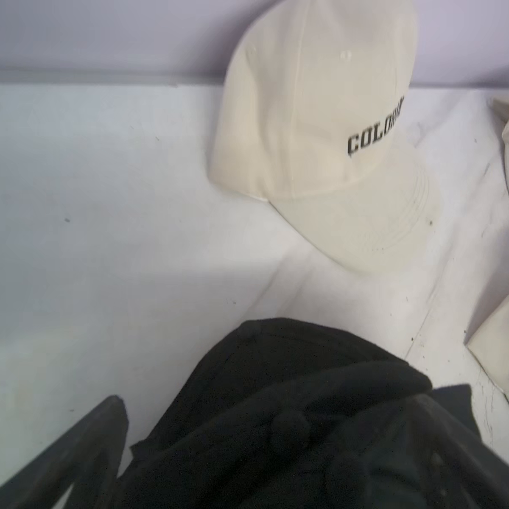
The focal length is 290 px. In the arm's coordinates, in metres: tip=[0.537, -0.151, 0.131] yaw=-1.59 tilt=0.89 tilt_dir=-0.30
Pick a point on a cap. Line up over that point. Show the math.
Cap: pixel (312, 149)
Where the gripper would land: (224, 393)
Error right in the image: about 0.057 m
Error up in the image: about 0.164 m
Image right, in the arm's axes = (cos(yaw), sin(yaw)) = (cos(-1.59), sin(-1.59)) = (-0.019, -1.000)
Image up, in the arm's axes = (-sin(yaw), cos(yaw)) = (1.000, -0.019)
Move = error right * image right + error up * image up = 0.057 * (-0.019, -1.000) + 0.164 * (1.000, -0.019) = (0.163, -0.060) m
Goal = tip + move = (0.537, -0.151) + (0.163, -0.060) = (0.700, -0.211) m
Length of the move = sqrt(0.163^2 + (-0.060)^2) = 0.174 m
Lined up to begin with (within 0.02 m)? 0.174 >= 0.02, so no
